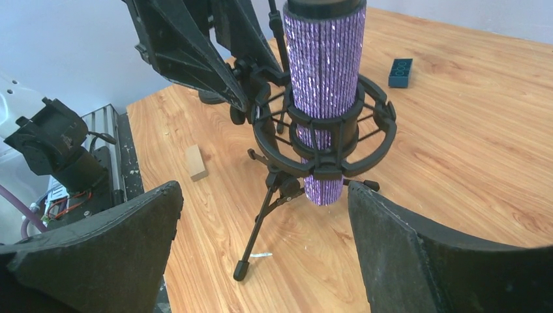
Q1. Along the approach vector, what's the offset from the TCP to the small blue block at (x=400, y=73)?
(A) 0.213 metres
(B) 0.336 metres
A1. (B) 0.336 metres

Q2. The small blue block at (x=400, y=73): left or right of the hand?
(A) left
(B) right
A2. (B) right

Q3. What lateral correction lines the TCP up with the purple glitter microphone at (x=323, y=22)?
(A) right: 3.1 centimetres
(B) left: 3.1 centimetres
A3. (A) right: 3.1 centimetres

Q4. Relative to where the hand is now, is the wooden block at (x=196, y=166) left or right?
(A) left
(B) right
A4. (A) left

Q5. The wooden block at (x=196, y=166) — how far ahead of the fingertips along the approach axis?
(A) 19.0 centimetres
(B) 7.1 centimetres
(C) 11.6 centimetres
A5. (A) 19.0 centimetres

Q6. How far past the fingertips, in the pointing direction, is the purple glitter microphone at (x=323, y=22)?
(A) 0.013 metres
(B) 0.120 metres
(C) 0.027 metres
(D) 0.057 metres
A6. (D) 0.057 metres

